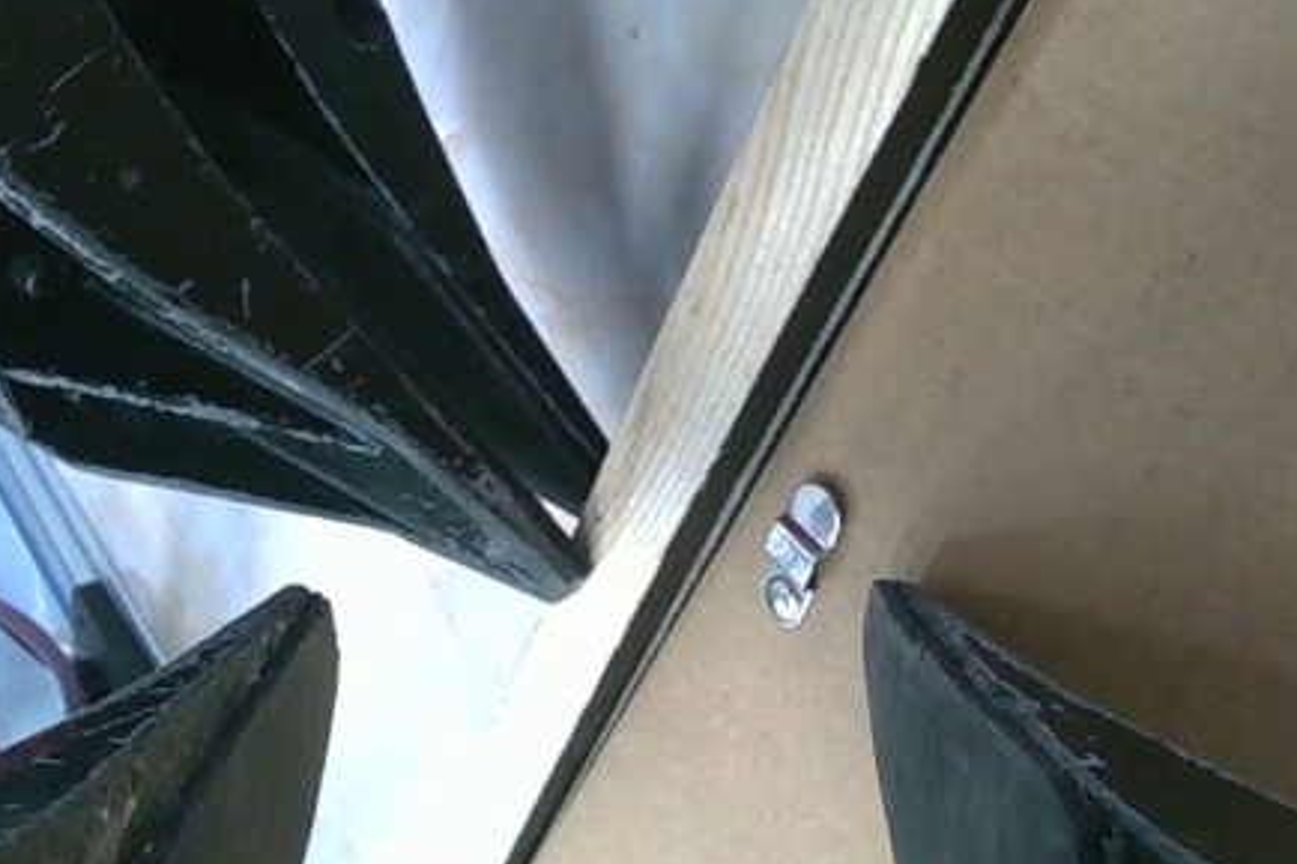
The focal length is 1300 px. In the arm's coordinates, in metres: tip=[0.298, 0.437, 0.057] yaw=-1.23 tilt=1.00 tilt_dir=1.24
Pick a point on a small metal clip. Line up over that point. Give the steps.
Small metal clip: pixel (805, 533)
Going straight down, the gripper lands at: (769, 549)
Offset right in the picture ≈ 0.005 m
Offset up in the picture ≈ 0.003 m
Picture right, in the arm's axes = (cos(yaw), sin(yaw)) = (cos(-1.23), sin(-1.23)) = (0.334, -0.942)
Picture up, in the arm's axes = (-sin(yaw), cos(yaw)) = (0.942, 0.334)
Move = offset right × picture right + offset up × picture up = 0.005 × (0.334, -0.942) + 0.003 × (0.942, 0.334) = (0.004, -0.004) m
Goal = tip + move = (0.298, 0.437) + (0.004, -0.004) = (0.302, 0.433) m
Distance to move = √(0.004² + (-0.004)²) = 0.006 m
Lined up already (within 0.02 m)? 0.006 < 0.02, so yes
